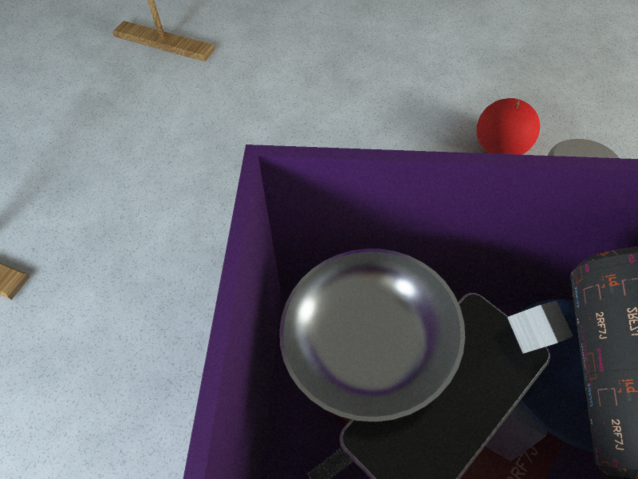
**Question:** So how far away from us is the cube at pixel column 540, row 326 in this picture, in meters? Round it. Number only.
**Answer:** 0.36

**Question:** What's the distance from my viewpoint to the bowl at pixel column 372, row 334, in meters? Round it. Number only.
**Answer:** 0.39

**Question:** Depth check: is the phone at pixel column 457, row 410 in front of the surface at column 425, row 73 from the camera's point of view? Yes or no?
**Answer:** Yes

**Question:** How far away from the viewer does the surface at column 502, row 211 sit, in meters? Round it. Number only.
**Answer:** 0.40

**Question:** Figure out whether the surface at column 429, row 20 or the surface at column 281, row 334 is nearer the camera.
**Answer:** surface at column 281, row 334

**Question:** Using depth, how far is the surface at column 277, row 306 from the phone at pixel column 457, row 410, in meters? Round it. Number only.
**Answer:** 0.22

**Question:** Work out how far the surface at column 563, row 242 is from the camera's viewpoint. Use meters. Round it. Number only.
**Answer:** 0.43

